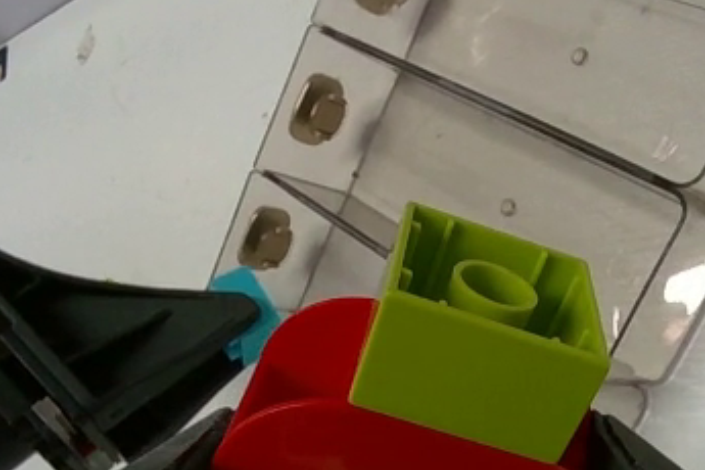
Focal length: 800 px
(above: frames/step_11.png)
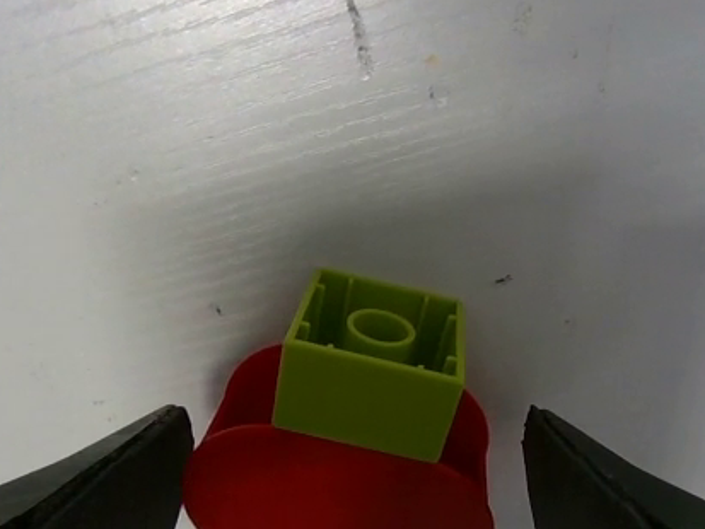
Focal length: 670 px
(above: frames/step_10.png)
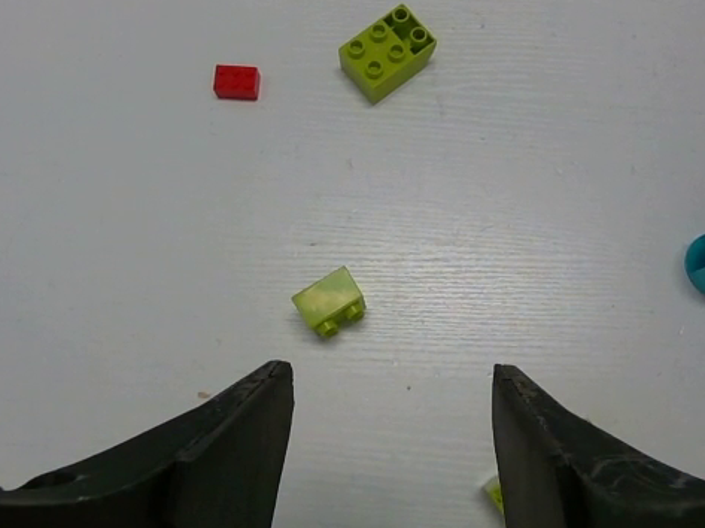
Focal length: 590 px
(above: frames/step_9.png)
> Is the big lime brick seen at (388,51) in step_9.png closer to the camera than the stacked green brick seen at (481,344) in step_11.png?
no
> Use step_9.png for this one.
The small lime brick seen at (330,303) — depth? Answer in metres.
approx. 0.294 meters
